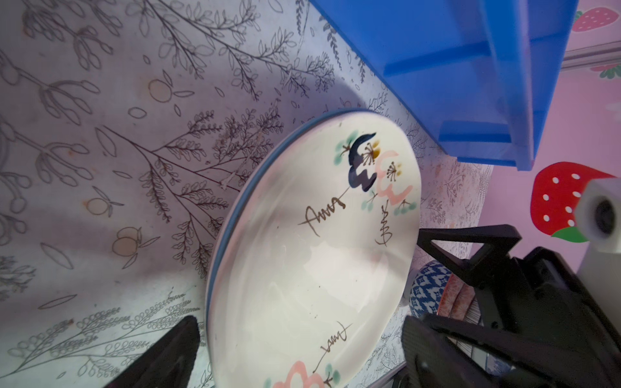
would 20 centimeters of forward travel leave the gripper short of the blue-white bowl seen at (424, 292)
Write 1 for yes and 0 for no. 0
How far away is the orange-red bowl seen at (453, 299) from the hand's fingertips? 25.7 centimeters
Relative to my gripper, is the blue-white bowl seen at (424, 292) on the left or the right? right
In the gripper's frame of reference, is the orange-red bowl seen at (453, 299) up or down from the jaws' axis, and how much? 12.7 centimeters down
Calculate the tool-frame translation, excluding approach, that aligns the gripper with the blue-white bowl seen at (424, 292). 16.8 centimeters right, 14.2 centimeters down
